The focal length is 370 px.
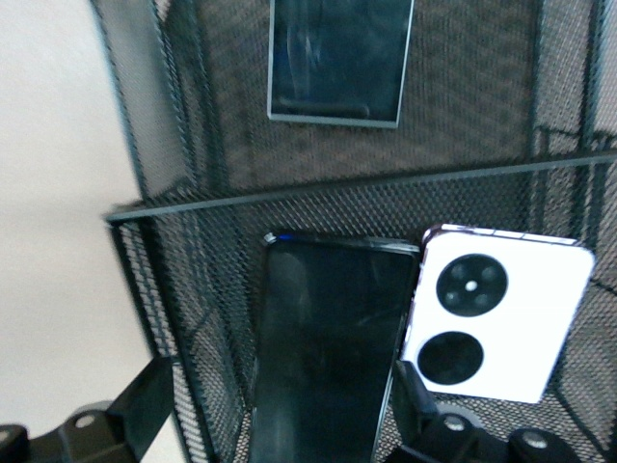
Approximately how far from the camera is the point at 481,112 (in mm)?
276

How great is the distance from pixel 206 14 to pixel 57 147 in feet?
0.520

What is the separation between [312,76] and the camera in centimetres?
19.8

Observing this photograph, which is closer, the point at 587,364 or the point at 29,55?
the point at 587,364

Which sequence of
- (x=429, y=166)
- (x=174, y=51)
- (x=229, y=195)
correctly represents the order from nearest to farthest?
1. (x=229, y=195)
2. (x=174, y=51)
3. (x=429, y=166)

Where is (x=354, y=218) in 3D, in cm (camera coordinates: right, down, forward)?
(3.5, -1.2, 30.4)

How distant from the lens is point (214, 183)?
284 mm

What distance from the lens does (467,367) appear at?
0.184 meters

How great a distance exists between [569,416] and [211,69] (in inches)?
13.87

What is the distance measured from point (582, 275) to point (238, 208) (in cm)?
22.6

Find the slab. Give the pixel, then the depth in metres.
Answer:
(328, 348), 0.196 metres

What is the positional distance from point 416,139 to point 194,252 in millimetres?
182

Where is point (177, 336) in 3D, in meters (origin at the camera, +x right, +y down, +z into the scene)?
(-0.070, 0.054, 0.196)

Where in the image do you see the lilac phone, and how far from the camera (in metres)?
(496, 313), 0.173 metres

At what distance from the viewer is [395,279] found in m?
0.178

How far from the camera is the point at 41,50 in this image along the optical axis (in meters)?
0.273

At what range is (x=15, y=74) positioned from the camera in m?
0.278

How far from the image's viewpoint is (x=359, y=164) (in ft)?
0.957
